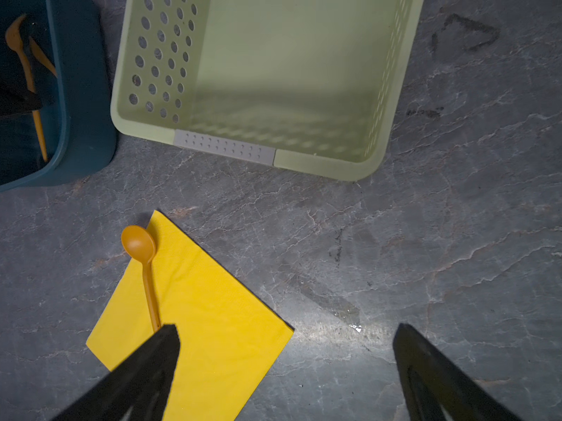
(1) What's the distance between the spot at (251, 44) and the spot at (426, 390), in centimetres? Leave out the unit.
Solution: 27.9
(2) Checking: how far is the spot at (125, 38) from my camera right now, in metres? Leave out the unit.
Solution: 0.184
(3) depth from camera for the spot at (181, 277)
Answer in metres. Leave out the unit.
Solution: 0.274
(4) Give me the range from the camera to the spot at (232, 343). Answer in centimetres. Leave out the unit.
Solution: 25.9
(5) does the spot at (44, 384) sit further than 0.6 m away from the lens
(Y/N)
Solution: N.
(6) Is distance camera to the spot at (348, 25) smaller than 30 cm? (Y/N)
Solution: Y.
